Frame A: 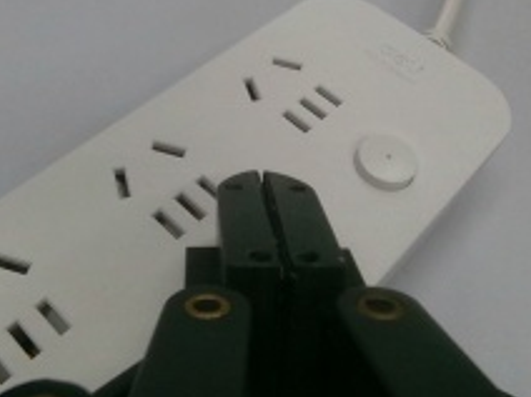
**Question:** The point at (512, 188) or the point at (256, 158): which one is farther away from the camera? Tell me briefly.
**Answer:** The more distant is the point at (512, 188).

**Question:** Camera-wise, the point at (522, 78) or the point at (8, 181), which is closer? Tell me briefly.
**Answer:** Should be the point at (8, 181).

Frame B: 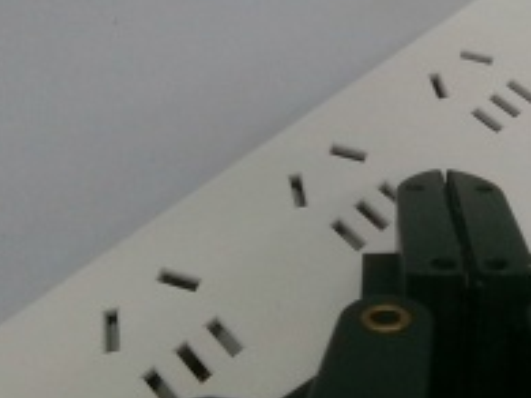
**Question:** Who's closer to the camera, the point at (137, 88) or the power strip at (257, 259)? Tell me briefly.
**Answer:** The power strip at (257, 259) is nearer.

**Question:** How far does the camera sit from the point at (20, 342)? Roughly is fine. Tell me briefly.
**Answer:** Depth: 11cm.

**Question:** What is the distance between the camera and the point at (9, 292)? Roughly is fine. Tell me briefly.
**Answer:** 15cm or so.

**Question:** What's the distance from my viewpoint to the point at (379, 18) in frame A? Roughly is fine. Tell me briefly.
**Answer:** It's 16cm away.

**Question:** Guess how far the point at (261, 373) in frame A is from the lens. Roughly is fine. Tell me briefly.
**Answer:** About 8cm from the camera.

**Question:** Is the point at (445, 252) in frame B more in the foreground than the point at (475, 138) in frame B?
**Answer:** yes

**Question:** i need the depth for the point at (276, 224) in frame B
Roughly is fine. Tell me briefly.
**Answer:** 12cm, roughly.

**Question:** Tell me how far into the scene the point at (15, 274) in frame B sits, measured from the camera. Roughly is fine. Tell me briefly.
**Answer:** About 15cm.

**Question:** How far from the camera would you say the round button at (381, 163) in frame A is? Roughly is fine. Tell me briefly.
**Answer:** 13cm.

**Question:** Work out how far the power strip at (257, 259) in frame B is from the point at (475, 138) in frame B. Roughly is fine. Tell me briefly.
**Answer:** Roughly 5cm.

